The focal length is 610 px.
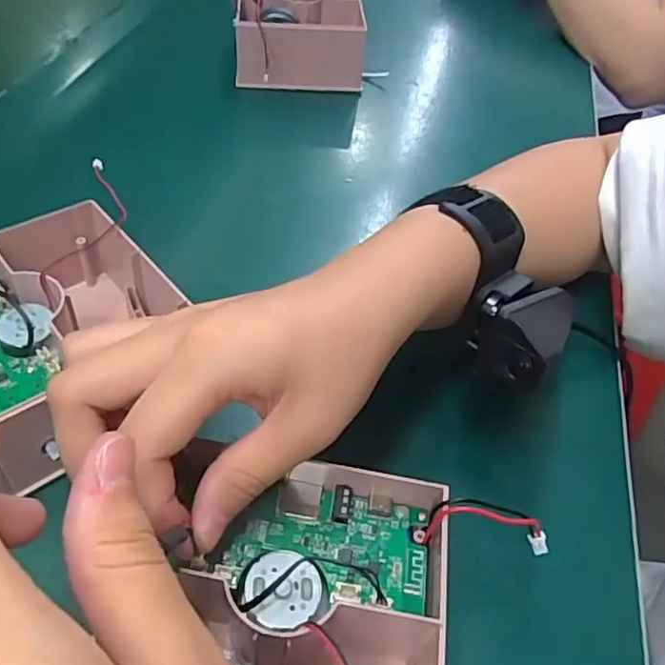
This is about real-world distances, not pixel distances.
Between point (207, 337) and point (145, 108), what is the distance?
424 millimetres

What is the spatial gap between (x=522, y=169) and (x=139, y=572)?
0.882 feet

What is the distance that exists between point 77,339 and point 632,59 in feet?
1.761

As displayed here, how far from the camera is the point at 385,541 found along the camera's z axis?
216 mm

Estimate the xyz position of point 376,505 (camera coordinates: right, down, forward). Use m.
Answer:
(0.016, 0.063, 0.225)

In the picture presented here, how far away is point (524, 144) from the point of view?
669 mm

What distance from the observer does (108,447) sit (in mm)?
128

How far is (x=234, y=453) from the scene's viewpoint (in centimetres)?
19.6

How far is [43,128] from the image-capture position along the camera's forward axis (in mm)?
500

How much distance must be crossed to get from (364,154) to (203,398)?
1.799 feet

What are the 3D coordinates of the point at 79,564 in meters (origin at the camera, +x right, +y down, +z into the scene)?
(-0.049, 0.044, 0.116)

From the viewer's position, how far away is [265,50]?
1.506ft

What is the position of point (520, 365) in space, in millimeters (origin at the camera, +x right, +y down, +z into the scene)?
(75, 13, 249)

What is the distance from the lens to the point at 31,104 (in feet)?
1.596

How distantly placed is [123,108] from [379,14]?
0.377 meters

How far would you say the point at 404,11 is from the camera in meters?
0.755

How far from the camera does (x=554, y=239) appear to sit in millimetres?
309
